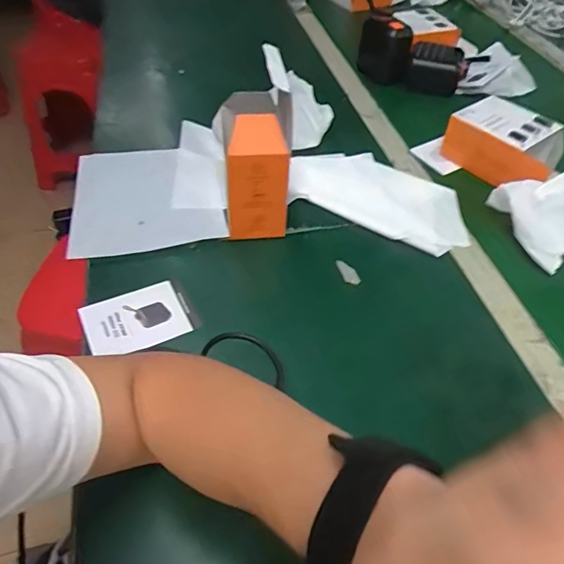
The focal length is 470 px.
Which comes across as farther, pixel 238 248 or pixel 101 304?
pixel 238 248

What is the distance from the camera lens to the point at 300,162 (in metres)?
0.631

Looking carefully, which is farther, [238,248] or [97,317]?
[238,248]

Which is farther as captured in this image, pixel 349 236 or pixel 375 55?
pixel 375 55

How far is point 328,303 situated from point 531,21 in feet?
2.938

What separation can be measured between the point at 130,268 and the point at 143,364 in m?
0.220

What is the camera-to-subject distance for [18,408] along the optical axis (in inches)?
9.26

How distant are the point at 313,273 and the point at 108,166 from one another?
0.303 meters

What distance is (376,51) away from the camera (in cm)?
81.5

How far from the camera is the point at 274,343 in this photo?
1.888 ft

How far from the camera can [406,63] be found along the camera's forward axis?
796 millimetres

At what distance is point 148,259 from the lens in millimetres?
515

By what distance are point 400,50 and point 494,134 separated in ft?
0.895

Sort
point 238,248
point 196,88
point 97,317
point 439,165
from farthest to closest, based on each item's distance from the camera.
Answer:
point 196,88 > point 439,165 > point 238,248 > point 97,317

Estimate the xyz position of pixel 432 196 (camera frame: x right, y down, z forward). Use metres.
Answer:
(0.190, -0.109, 0.600)

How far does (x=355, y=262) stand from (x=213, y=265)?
0.541 feet

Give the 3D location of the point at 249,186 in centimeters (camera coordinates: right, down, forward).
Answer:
(-3.3, -9.7, 48.3)

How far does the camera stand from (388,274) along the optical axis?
21.85 inches

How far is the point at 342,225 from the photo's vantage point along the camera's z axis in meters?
0.559

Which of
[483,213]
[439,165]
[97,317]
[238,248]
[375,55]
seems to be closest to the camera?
[97,317]

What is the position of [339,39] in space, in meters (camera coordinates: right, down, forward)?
(0.140, -0.593, 1.162)

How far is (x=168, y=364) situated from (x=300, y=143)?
423 millimetres

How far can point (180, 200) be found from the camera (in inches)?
22.62
